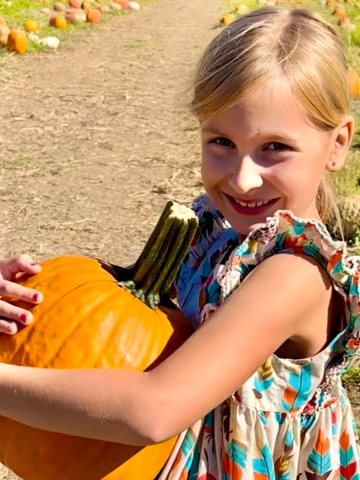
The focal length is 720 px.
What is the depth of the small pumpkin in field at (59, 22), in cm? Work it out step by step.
Edge pixels: (49, 22), (67, 22)
Physical size ≈ 27.9 cm
Size in the image = 67 - 49 = 18 px
Distance from the camera = focal length · physical size / size in the image = 720 · 27.9 / 18 = 1116.0 cm
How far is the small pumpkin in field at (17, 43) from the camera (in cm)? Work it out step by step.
Edge pixels: (17, 30), (17, 53)
Physical size ≈ 31.8 cm
Size in the image = 53 - 30 = 23 px
Distance from the camera = focal length · physical size / size in the image = 720 · 31.8 / 23 = 995.5 cm
